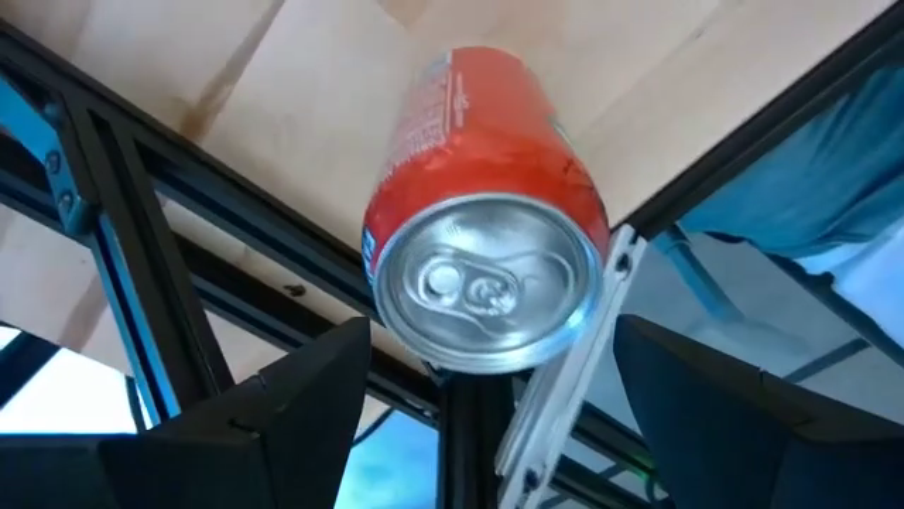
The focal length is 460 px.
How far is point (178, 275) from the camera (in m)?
0.165
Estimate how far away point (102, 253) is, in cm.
16.7
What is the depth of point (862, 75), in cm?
19.7
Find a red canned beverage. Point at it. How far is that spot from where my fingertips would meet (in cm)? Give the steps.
Where the fingertips would meet: at (497, 339), depth: about 11.0 cm
Red canned beverage: at (480, 242), depth: about 10.5 cm
Forward = object depth - fingertip depth = 10.5 - 11.0 = -0.5 cm
Right of the fingertips: about -0.4 cm
Down from the fingertips: about -2.3 cm
Total distance = sqrt(forward^2 + right^2 + down^2) = sqrt((-0.5)^2 + (-0.4)^2 + (-2.3)^2) = 2.4 cm
